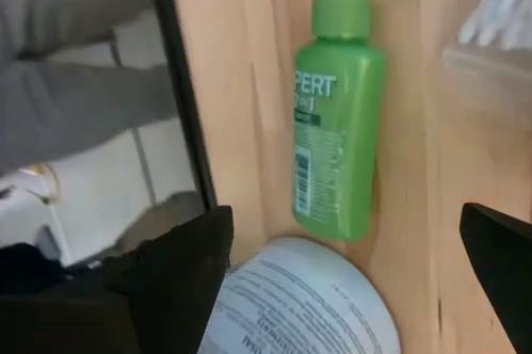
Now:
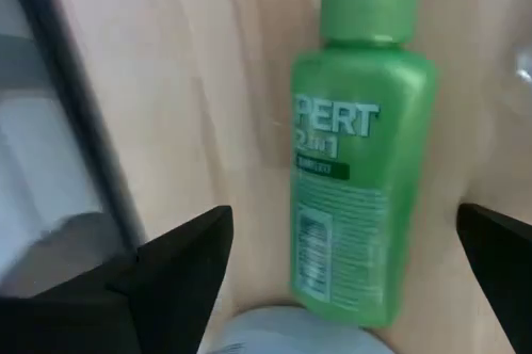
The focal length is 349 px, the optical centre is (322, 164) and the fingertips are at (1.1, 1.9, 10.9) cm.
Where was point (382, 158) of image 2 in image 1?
[341, 114]
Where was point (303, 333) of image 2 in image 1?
[306, 255]
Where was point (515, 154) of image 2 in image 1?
[451, 124]
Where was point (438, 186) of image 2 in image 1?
[402, 148]
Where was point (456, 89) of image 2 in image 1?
[409, 74]
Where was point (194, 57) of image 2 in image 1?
[251, 50]
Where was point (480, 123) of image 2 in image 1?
[425, 100]
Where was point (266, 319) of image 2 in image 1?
[283, 243]
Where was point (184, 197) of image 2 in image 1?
[239, 150]
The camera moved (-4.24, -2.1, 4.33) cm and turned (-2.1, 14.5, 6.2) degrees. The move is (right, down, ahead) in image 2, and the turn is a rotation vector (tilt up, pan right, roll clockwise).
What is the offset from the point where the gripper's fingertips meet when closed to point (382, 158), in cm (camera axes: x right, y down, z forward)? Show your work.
Match in image 1: (341, 114)
Lens distortion: small
With the camera's turn undone = (341, 114) rotated by (2.1, -14.5, -6.2) degrees = (245, 103)
Disparity in x = 245 − 382 = -137 px
Pixels from centre = 245 − 322 = -77 px
Depth = (focal length × move right − pixels from centre × move ahead) / disparity = (349 × (-4.24) − (-77) × 4.33) / (-137) = (-1479.76 − (-333.41)) / (-137) = -1146.35 / (-137) = 8.4 cm
Right of the camera = (x − centre x) × depth / focal length = (382 − 322) × 8.4 / 349 = 1.4 cm
Down from the camera = (y − centre y) × depth / focal length = (158 − 164) × 8.4 / 349 = -0.1 cm
From the fingertips = (right, down, depth) − fingertips = (1.4, -0.1, 8.4) − (1.1, 1.9, 10.9) = (0.3, -2.0, -2.5) cm
Would the fingertips close on that exact spot? no
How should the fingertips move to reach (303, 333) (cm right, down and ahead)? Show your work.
Match in image 1: (306, 255)
Lens distortion: small
With the camera's turn undone = (306, 255) rotated by (2.1, -14.5, -6.2) degrees = (225, 251)
Disparity in y = 251 − 333 = -82 px
Pixels from centre = 251 − 164 = 87 px
Depth = (focal length × move down − pixels from centre × move ahead) / disparity = (349 × (-2.1) − 87 × 4.33) / (-82) = (-732.9 − 376.71) / (-82) = -1109.61 / (-82) = 13.5 cm
Right of the camera = (x − centre x) × depth / focal length = (303 − 322) × 13.5 / 349 = -0.7 cm
Down from the camera = (y − centre y) × depth / focal length = (333 − 164) × 13.5 / 349 = 6.5 cm
From the fingertips = (right, down, depth) − fingertips = (-0.7, 6.5, 13.5) − (1.1, 1.9, 10.9) = (-1.8, 4.6, 2.6) cm
Would the fingertips close on that exact spot? no
